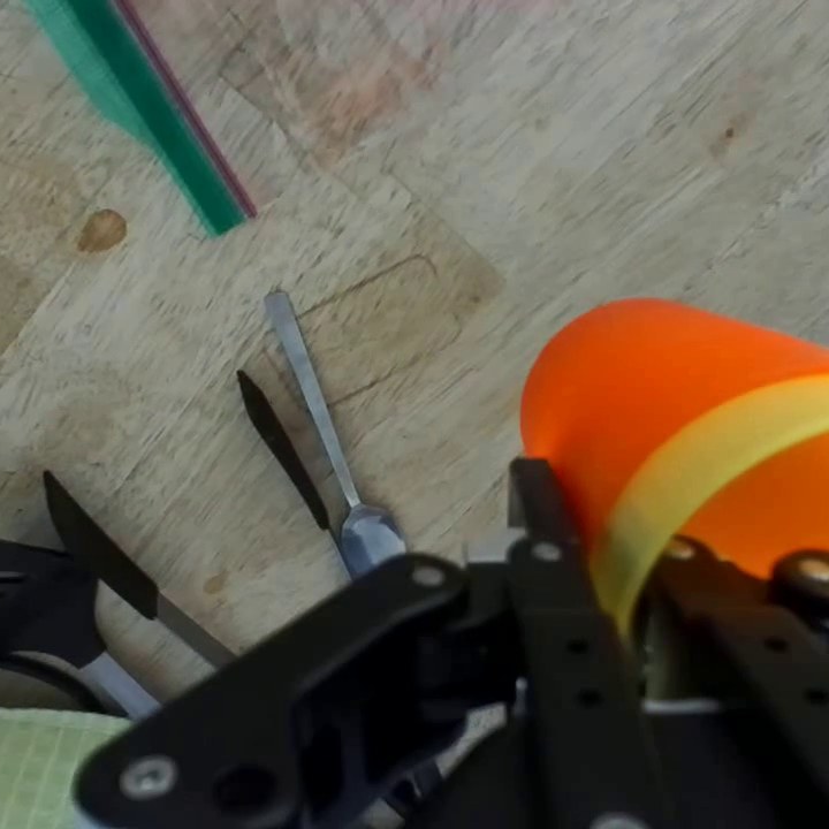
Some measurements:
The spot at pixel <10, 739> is 0.027 m above the tabletop.
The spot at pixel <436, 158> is 0.000 m above the tabletop.
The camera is 0.300 m above the tabletop.
